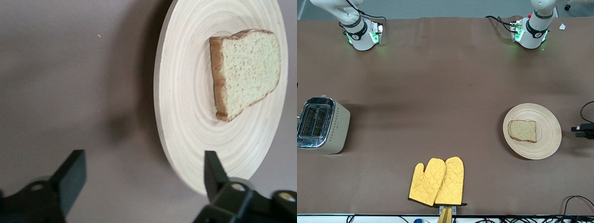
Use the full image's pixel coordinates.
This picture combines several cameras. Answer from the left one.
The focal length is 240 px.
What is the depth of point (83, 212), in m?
0.223
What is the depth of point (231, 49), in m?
0.319
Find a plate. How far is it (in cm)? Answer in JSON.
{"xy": [185, 81], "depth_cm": 28.4}
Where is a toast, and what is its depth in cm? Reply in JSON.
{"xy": [247, 73], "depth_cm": 34.6}
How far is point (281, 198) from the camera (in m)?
0.100
